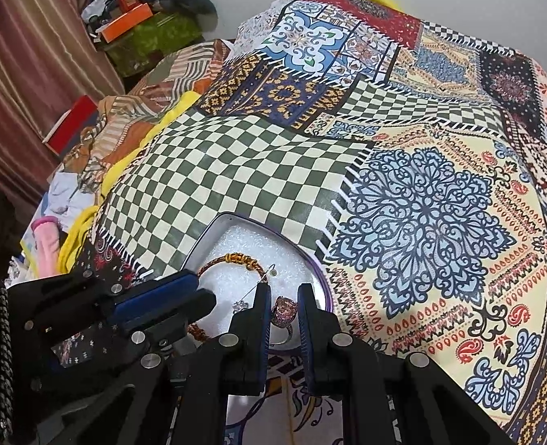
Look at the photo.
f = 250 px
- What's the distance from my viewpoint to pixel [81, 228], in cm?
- 43.9 centimetres
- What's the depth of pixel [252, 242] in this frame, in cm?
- 15.8 centimetres
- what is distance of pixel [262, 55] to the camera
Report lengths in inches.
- 11.8 inches
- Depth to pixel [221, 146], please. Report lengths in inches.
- 9.0 inches
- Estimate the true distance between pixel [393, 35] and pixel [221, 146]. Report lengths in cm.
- 40.9 centimetres
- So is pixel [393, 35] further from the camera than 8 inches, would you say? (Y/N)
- Y
